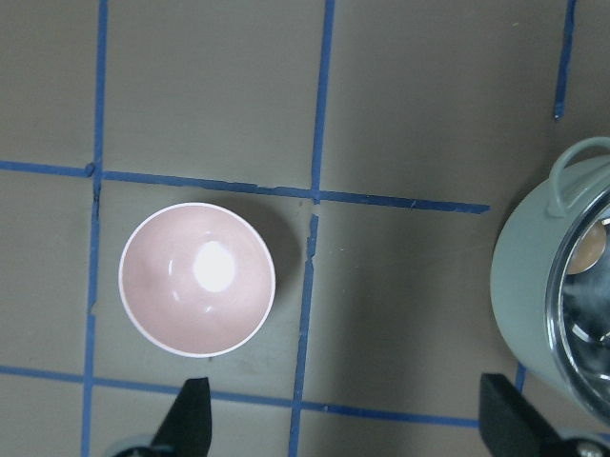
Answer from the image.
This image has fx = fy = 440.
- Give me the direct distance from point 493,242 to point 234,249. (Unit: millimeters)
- That's roughly 272 mm.
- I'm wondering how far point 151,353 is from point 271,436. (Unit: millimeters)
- 163 mm or so.
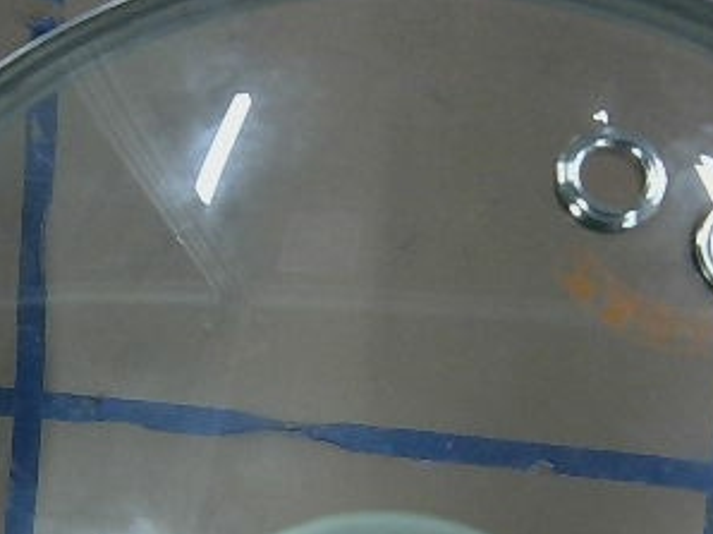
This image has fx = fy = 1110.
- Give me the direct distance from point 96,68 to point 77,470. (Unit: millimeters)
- That's roughly 201 mm.
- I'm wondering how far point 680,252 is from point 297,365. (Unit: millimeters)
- 126 mm or so.
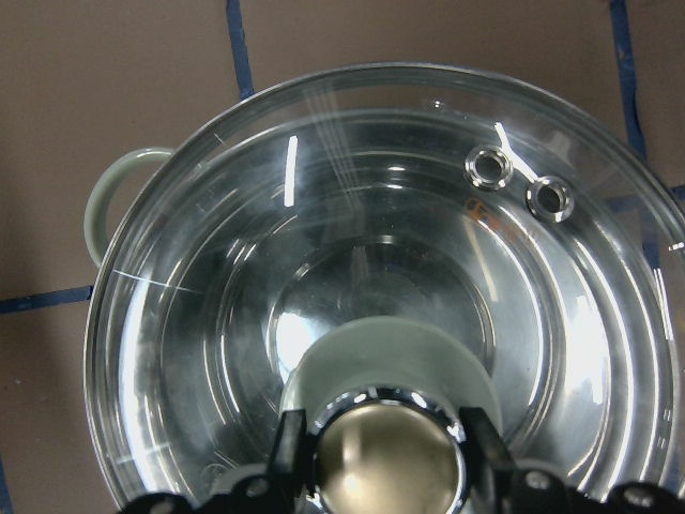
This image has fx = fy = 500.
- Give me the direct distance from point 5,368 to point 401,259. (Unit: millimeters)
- That's roughly 304 mm.
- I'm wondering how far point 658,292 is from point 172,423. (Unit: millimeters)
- 212 mm or so.
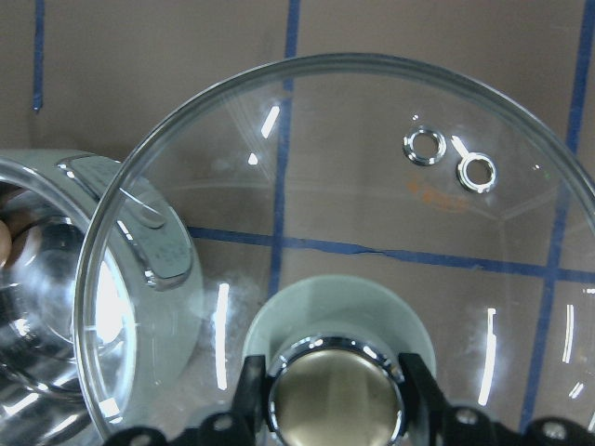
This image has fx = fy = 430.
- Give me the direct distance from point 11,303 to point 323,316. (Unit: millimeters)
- That's roughly 350 mm.
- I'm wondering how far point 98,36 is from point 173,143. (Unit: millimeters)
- 273 mm or so.
